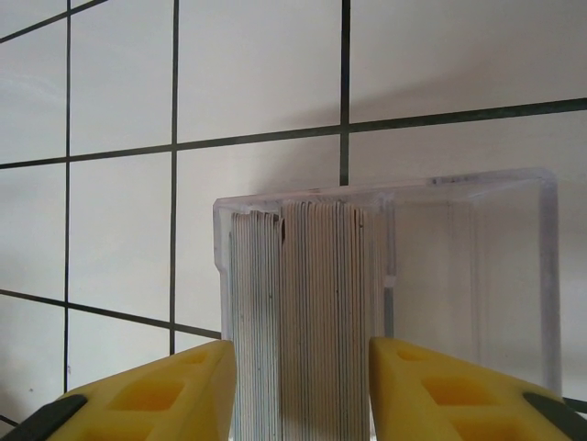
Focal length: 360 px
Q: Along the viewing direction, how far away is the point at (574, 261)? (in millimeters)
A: 120 mm.
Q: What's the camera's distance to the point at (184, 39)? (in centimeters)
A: 19.8 cm.
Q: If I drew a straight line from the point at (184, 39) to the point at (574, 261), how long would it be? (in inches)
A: 8.1 in.
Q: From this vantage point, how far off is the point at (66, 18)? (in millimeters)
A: 247 mm.
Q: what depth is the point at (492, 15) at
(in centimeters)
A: 13.1 cm.
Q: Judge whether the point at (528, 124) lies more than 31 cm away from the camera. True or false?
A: False.
